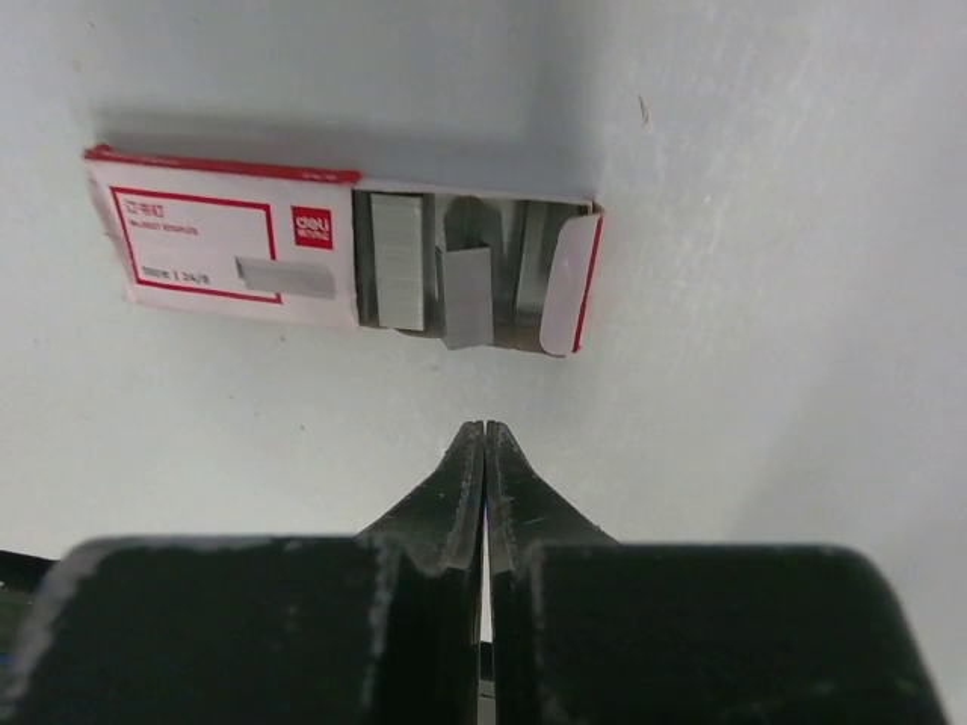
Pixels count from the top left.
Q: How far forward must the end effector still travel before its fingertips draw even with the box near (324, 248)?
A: 3.2 cm
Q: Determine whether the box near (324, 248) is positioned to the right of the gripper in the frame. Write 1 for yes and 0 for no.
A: 0
